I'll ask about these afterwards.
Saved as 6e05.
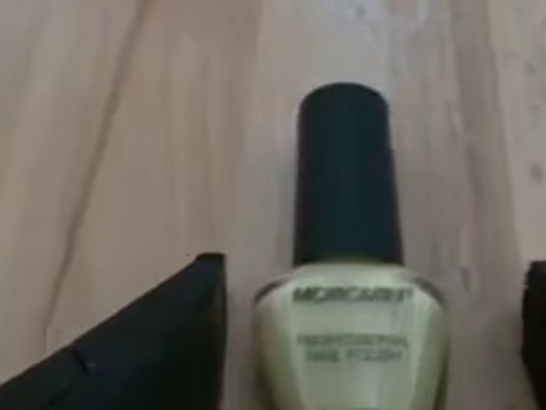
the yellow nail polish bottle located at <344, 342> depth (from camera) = 8.6 cm.
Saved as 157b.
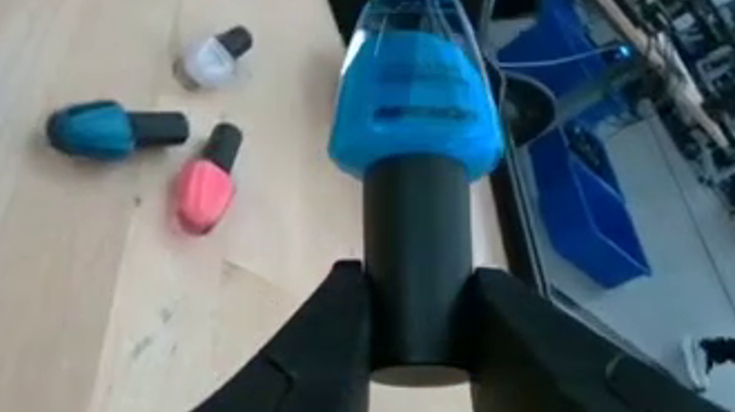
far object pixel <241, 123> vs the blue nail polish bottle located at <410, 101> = Pixel <241, 123>.
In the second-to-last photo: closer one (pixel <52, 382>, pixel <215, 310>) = Pixel <52, 382>.
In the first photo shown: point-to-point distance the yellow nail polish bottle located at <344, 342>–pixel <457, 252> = 3.7 cm.
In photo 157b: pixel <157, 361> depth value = 26.4 cm.
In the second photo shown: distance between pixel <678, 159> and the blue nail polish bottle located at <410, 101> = 582.2 cm.
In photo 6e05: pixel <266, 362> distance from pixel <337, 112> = 4.4 cm.
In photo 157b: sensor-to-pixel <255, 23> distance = 43.3 cm.
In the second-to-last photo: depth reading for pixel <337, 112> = 11.5 cm.
